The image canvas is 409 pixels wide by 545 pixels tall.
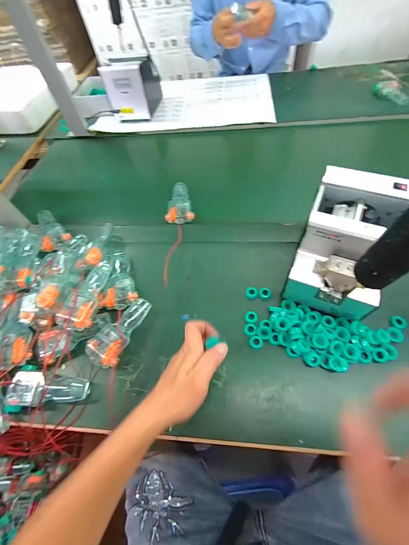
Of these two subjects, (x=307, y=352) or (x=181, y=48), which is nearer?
(x=307, y=352)

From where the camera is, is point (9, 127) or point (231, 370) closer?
point (231, 370)

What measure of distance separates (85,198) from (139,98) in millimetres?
440

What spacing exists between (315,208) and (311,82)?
3.084ft

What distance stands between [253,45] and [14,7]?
85.8 centimetres

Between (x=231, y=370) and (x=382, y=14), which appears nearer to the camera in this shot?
(x=231, y=370)

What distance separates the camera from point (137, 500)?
17.66 inches

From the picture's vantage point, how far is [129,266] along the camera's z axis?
497mm

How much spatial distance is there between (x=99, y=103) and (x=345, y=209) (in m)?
0.856

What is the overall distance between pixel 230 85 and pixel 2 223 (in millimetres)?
901

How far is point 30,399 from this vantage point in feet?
1.219

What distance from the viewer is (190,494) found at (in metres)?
0.455

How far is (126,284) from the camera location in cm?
46.2

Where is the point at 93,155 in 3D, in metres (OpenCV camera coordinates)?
(-0.414, -0.434, 0.926)

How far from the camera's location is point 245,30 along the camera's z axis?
786mm

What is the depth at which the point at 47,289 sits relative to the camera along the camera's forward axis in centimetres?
41.3

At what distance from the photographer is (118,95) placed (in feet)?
2.521

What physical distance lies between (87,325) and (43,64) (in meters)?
0.701

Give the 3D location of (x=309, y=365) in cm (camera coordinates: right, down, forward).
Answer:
(15.9, 14.1, 37.9)

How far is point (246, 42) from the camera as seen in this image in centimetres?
103.7

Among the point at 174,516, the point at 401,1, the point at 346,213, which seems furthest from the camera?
the point at 401,1

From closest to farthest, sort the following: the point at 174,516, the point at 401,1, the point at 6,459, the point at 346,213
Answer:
the point at 346,213 → the point at 174,516 → the point at 6,459 → the point at 401,1

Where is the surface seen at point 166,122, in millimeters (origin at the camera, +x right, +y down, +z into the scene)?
(-130, -508, 845)
